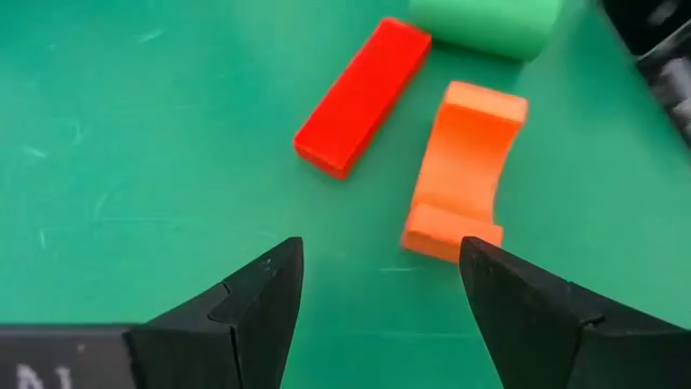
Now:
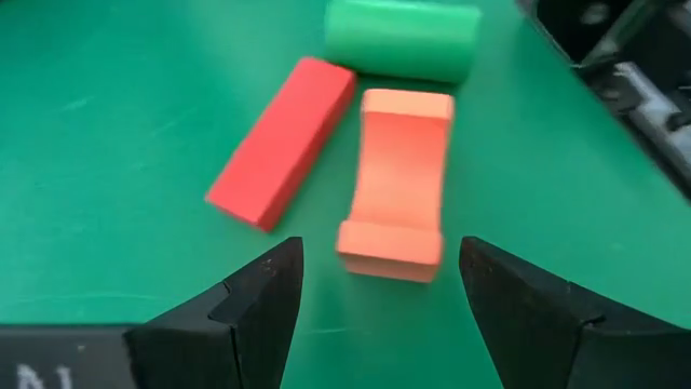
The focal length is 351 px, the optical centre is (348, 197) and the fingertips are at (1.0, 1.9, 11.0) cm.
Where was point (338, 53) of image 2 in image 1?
[418, 18]
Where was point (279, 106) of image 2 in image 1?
[362, 63]
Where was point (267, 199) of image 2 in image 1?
[350, 150]
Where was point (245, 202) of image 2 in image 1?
[329, 150]
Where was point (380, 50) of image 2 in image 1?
[460, 22]
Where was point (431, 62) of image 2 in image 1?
[506, 40]
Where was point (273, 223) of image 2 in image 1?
[348, 171]
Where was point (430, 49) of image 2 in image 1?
[508, 28]
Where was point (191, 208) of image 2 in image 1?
[272, 148]
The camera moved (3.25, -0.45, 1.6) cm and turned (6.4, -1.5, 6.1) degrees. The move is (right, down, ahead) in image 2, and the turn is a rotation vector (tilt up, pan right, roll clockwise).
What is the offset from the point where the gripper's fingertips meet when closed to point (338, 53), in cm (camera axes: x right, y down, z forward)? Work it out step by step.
In image 1: (418, 18)
Lens distortion: small
With the camera's turn undone = (418, 18) rotated by (-6.4, 1.5, -6.1) degrees = (407, 58)
Shift in x = 407 - 338 = 69 px
Pixels from centre = 407 - 348 = 59 px
Depth = (focal length * move right - pixels from centre * move ahead) / shift = (351 * 3.25 - 59 * 1.6) / 69 = (1140.75 - 94.4) / 69 = 1046.35 / 69 = 15.2 cm
Right of the camera = (x - centre x) * depth / focal length = (338 - 348) * 15.2 / 351 = -0.4 cm
Down from the camera = (y - centre y) * depth / focal length = (53 - 197) * 15.2 / 351 = -6.2 cm
Offset = (right, down, depth) - fingertips = (-0.4, -6.2, 15.2) - (1.0, 1.9, 11.0) = (-1.4, -8.1, 4.2) cm
Between the fingers? no
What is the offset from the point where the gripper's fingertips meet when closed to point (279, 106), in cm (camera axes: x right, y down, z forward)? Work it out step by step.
In image 1: (362, 63)
Lens distortion: small
With the camera's turn undone = (362, 63) rotated by (-6.4, 1.5, -6.1) degrees = (359, 105)
Shift in x = 359 - 279 = 80 px
Pixels from centre = 359 - 348 = 11 px
Depth = (focal length * move right - pixels from centre * move ahead) / shift = (351 * 3.25 - 11 * 1.6) / 80 = (1140.75 - 17.6) / 80 = 1123.15 / 80 = 14.0 cm
Right of the camera = (x - centre x) * depth / focal length = (279 - 348) * 14.0 / 351 = -2.8 cm
Down from the camera = (y - centre y) * depth / focal length = (106 - 197) * 14.0 / 351 = -3.6 cm
Offset = (right, down, depth) - fingertips = (-2.8, -3.6, 14.0) - (1.0, 1.9, 11.0) = (-3.8, -5.5, 3.0) cm
Between the fingers? no
